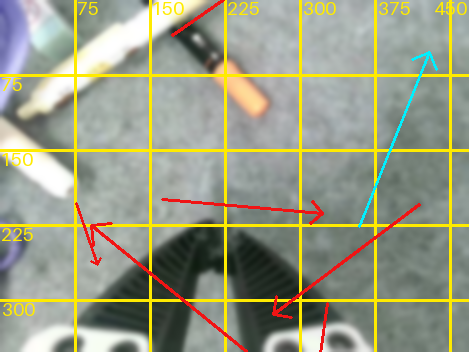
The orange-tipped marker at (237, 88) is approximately 1.0 cm in width.
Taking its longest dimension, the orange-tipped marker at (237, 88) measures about 2.8 cm.
